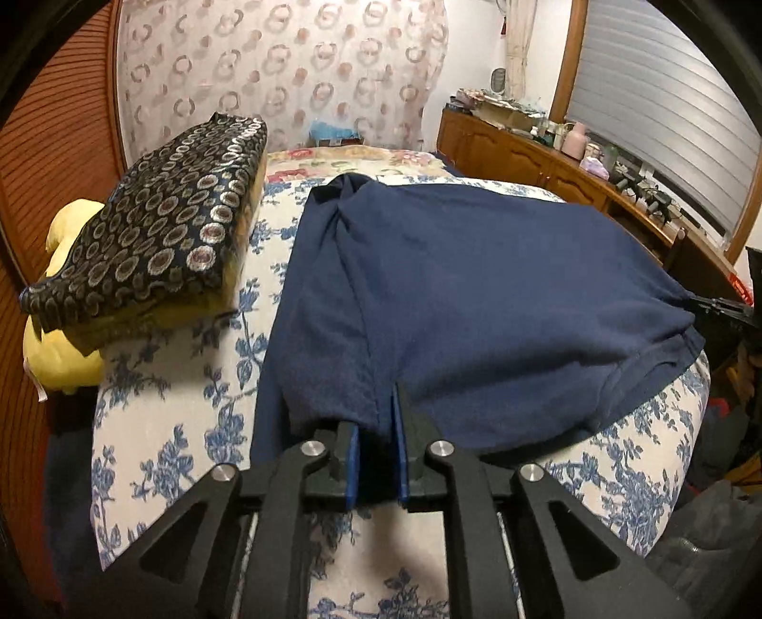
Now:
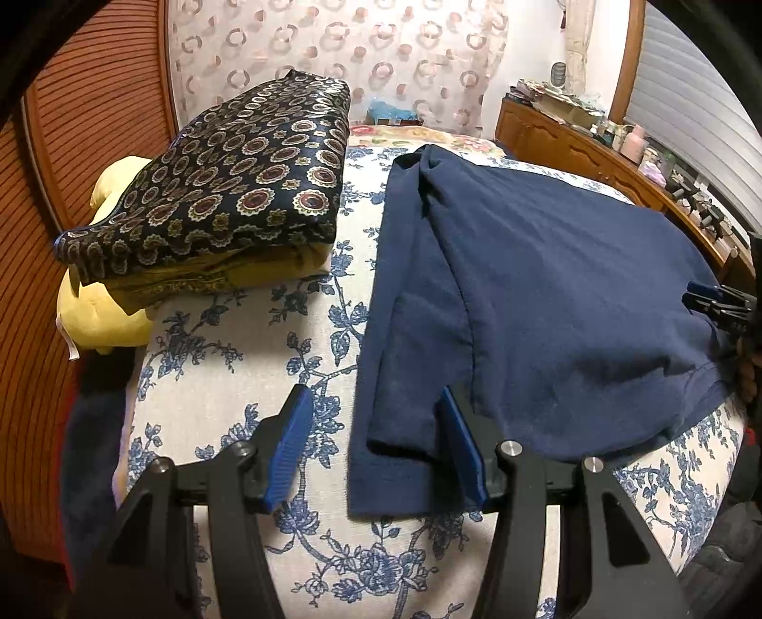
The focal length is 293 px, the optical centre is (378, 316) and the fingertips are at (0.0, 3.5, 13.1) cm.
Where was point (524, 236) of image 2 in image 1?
[431, 251]
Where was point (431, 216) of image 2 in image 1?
[339, 245]
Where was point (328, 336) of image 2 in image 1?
[234, 365]
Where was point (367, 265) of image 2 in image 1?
[270, 299]
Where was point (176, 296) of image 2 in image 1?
[119, 338]
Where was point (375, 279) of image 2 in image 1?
[277, 311]
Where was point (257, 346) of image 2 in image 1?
[181, 377]
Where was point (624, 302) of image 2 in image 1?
[541, 301]
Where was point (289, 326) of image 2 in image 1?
[205, 359]
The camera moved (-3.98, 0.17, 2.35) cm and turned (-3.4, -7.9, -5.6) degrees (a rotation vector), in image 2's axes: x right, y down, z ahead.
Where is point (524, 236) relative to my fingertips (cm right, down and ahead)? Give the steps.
In image 1: (431, 251)
Lens distortion: too large to triangulate
Depth ≈ 19.6 cm
Right of the camera ≈ 11.0 cm
Down from the camera ≈ -6.0 cm
Offset = (right, down, depth) - fingertips = (11.0, -6.0, 19.6) - (0.0, 3.5, 13.1) = (11.0, -9.5, 6.5) cm
Between the fingers? no
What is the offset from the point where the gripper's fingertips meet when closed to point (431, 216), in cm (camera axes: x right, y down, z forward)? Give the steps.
In image 1: (339, 245)
Lens distortion: too large to triangulate
Depth ≈ 19.6 cm
Right of the camera ≈ 3.8 cm
Down from the camera ≈ -7.0 cm
Offset = (right, down, depth) - fingertips = (3.8, -7.0, 19.6) - (0.0, 3.5, 13.1) = (3.8, -10.5, 6.5) cm
Between the fingers? no
